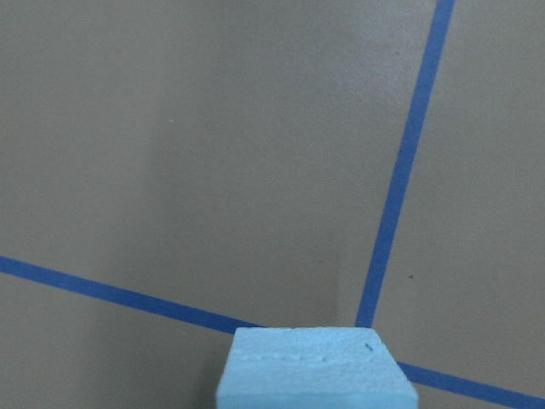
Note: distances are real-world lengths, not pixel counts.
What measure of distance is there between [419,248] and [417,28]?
0.13m

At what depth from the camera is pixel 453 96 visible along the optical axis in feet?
0.77

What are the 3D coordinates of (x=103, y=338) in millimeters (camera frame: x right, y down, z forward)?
(-106, 85, 245)

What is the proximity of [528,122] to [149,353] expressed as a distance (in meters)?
0.27

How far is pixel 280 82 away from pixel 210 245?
109 mm

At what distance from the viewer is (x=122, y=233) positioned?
0.24m

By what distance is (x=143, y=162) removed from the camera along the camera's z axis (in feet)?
0.80

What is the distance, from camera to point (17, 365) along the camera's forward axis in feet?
0.81

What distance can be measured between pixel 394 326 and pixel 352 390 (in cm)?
13.2

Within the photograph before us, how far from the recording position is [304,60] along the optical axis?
0.24 m

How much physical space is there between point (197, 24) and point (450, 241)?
7.99 inches

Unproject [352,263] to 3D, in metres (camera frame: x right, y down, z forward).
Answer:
(0.048, 0.037, 0.239)

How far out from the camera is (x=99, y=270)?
245 mm

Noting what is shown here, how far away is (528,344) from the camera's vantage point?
236mm

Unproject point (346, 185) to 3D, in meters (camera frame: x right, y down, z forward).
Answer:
(0.045, -0.011, 0.239)

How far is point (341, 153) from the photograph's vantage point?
23.9 centimetres

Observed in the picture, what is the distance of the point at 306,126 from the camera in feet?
0.79

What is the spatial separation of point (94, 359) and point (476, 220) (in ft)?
0.82
